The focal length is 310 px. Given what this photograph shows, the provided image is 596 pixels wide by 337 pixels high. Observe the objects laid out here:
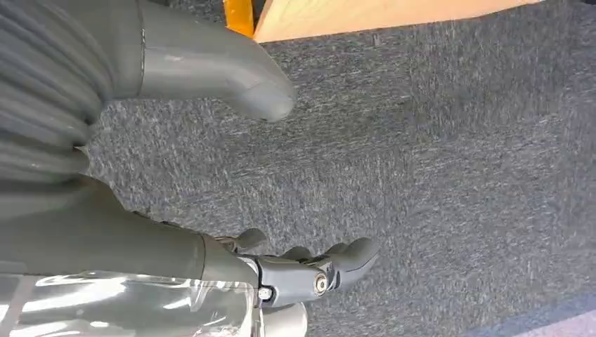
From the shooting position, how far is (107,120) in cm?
68.6

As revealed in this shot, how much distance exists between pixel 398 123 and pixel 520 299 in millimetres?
887

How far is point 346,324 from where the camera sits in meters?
0.986

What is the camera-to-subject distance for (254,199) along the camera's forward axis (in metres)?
0.810

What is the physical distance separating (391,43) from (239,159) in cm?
48.9

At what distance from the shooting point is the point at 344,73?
0.770m

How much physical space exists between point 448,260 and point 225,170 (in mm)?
782

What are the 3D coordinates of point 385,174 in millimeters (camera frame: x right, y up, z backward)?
(250, -11, -871)

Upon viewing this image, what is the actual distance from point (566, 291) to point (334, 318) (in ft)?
3.126

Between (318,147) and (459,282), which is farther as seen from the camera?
(459,282)

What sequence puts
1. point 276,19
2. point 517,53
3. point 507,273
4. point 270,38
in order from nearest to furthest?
point 276,19, point 270,38, point 517,53, point 507,273

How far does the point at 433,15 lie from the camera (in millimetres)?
671

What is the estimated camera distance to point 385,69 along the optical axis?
31.08 inches

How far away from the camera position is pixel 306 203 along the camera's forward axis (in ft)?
2.770

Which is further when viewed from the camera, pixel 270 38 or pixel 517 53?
pixel 517 53

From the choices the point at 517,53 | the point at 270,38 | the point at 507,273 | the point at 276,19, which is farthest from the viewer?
the point at 507,273

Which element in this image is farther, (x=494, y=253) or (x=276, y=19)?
(x=494, y=253)

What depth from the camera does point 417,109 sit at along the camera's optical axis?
83.8 cm

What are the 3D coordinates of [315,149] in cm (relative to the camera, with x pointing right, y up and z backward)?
(4.5, 5.7, -80.7)

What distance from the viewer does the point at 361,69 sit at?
77.6 cm

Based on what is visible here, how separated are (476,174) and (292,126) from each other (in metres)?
0.601

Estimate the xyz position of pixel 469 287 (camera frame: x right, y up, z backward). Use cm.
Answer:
(60.1, -41.2, -106.1)

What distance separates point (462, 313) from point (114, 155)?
1225mm
